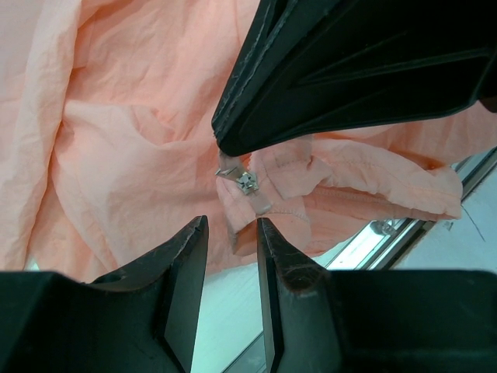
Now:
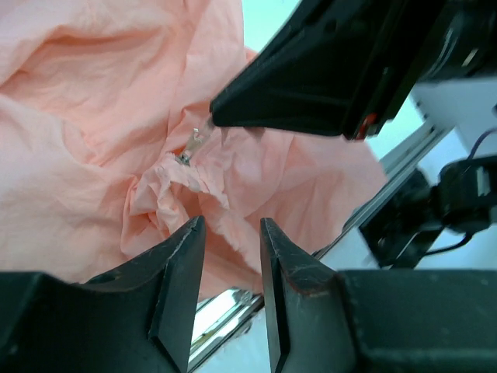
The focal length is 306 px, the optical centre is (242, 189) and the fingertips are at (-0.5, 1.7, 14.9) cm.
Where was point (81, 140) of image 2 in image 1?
[155, 119]
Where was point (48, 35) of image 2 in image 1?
[78, 17]
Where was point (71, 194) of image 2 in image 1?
[164, 180]
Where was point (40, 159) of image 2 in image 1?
[125, 155]
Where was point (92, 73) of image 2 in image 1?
[141, 37]
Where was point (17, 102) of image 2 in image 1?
[86, 103]
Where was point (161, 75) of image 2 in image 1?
[213, 1]
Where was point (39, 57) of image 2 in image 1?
[86, 45]
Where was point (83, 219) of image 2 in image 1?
[186, 198]
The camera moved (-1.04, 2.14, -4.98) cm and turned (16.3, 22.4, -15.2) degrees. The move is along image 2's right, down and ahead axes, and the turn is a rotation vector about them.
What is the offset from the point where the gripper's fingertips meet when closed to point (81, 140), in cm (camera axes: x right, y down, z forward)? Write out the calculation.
Same point in image 1: (155, 119)
Lens distortion: small
Without the rotation = (155, 119) rotated by (-16.3, -22.4, 15.2) degrees = (24, 161)
Parallax in x = 24 - 81 = -57 px
Pixels from centre = 24 - 242 = -218 px
Depth = (focal length * move right - pixels from centre * move ahead) / parallax = (306 * (-1.04) - (-218) * (-4.98)) / (-57) = (-318.24 - 1085.64) / (-57) = -1403.88 / (-57) = 24.6 cm
Right of the camera = (x - centre x) * depth / focal length = (81 - 242) * 24.6 / 306 = -12.9 cm
Down from the camera = (y - centre y) * depth / focal length = (140 - 189) * 24.6 / 306 = -3.9 cm
From the fingertips = (right, down, depth) - fingertips = (-12.9, -3.9, 24.6) - (-0.5, 1.7, 14.9) = (-12.4, -5.6, 9.7) cm
Between the fingers? no
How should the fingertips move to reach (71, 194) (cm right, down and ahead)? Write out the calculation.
Same point in image 1: (164, 180)
Lens distortion: small
Without the rotation = (164, 180) rotated by (-16.3, -22.4, 15.2) degrees = (4, 232)
Parallax in x = 4 - 71 = -67 px
Pixels from centre = 4 - 242 = -238 px
Depth = (focal length * move right - pixels from centre * move ahead) / parallax = (306 * (-1.04) - (-238) * (-4.98)) / (-67) = (-318.24 - 1185.24) / (-67) = -1503.48 / (-67) = 22.4 cm
Right of the camera: about -12.7 cm
Down from the camera: about 0.4 cm
From the fingertips = (right, down, depth) - fingertips = (-12.7, 0.4, 22.4) - (-0.5, 1.7, 14.9) = (-12.2, -1.3, 7.5) cm
Between the fingers? no
